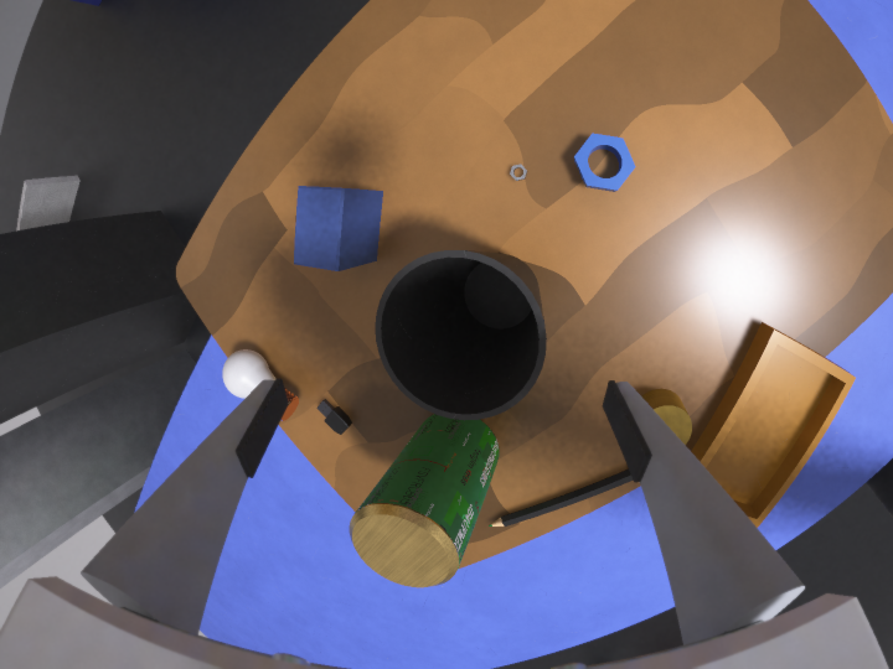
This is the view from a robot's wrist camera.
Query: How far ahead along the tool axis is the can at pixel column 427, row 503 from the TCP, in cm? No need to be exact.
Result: 4
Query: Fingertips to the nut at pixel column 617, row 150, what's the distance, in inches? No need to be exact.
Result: 7
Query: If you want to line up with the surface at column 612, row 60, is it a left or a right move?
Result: right
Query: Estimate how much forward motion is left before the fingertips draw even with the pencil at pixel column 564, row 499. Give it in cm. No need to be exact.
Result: 10
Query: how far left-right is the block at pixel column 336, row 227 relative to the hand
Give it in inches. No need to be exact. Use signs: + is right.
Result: -3
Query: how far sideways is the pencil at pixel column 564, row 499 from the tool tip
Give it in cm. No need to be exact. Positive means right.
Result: +9
